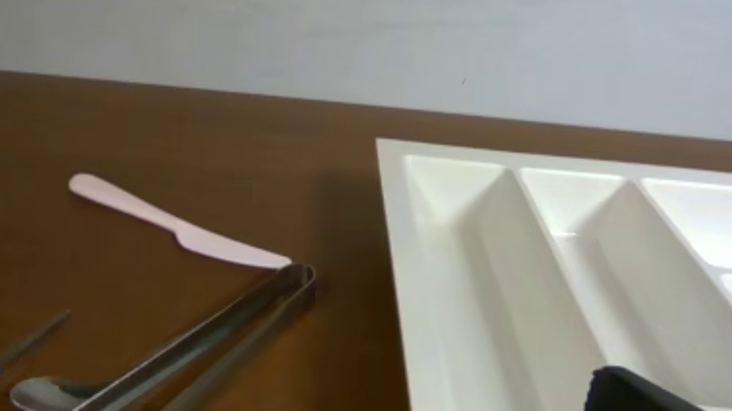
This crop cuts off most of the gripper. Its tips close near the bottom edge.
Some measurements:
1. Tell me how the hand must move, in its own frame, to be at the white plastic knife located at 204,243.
Left by 0.054 metres, down by 0.144 metres, forward by 0.277 metres.
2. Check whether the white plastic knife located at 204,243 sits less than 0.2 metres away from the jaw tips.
No.
